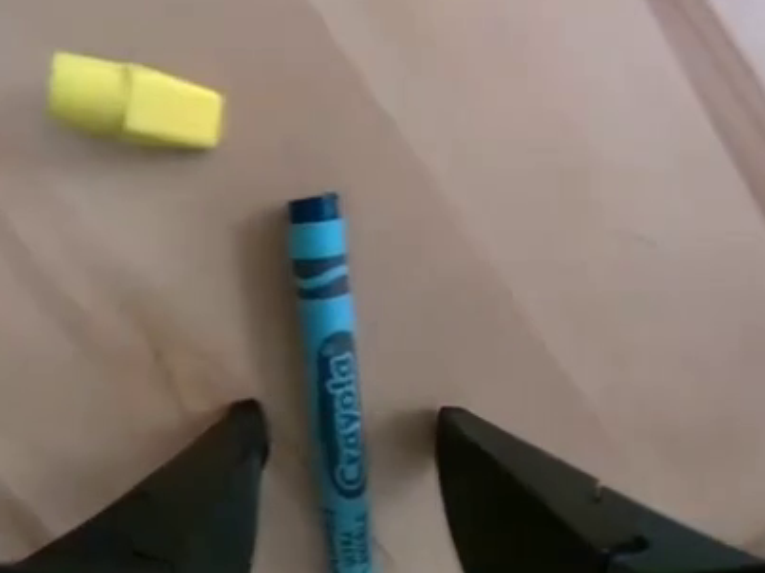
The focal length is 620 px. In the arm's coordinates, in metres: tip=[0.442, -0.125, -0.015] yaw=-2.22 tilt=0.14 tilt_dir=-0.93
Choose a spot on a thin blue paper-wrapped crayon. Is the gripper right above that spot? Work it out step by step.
Thin blue paper-wrapped crayon: pixel (331, 397)
Where the gripper would land: (355, 432)
Offset right in the image ≈ -0.005 m
Offset up in the image ≈ 0.012 m
Image right, in the arm's axes = (cos(yaw), sin(yaw)) = (cos(-2.22), sin(-2.22)) = (-0.605, -0.797)
Image up, in the arm's axes = (-sin(yaw), cos(yaw)) = (0.797, -0.605)
Move = offset right × image right + offset up × image up = -0.005 × (-0.605, -0.797) + 0.012 × (0.797, -0.605) = (0.013, -0.003) m
Target = tip + move = (0.442, -0.125) + (0.013, -0.003) = (0.455, -0.128) m
Distance to move = √(0.013² + (-0.003)²) = 0.013 m
Lined up (within 0.02 m)? 0.013 < 0.02, so yes
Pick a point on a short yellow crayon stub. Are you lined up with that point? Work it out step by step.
Short yellow crayon stub: pixel (137, 101)
Where the gripper would land: (355, 432)
Offset right in the image ≈ -0.031 m
Offset up in the image ≈ 0.052 m
Image right, in the arm's axes = (cos(yaw), sin(yaw)) = (cos(-2.22), sin(-2.22)) = (-0.605, -0.797)
Image up, in the arm's axes = (-sin(yaw), cos(yaw)) = (0.797, -0.605)
Move = offset right × image right + offset up × image up = -0.031 × (-0.605, -0.797) + 0.052 × (0.797, -0.605) = (0.060, -0.007) m
Target = tip + move = (0.442, -0.125) + (0.060, -0.007) = (0.502, -0.132) m
Distance to move = √(0.060² + (-0.007)²) = 0.060 m
Lined up (within 0.02 m)? 0.060 ≥ 0.02, so no
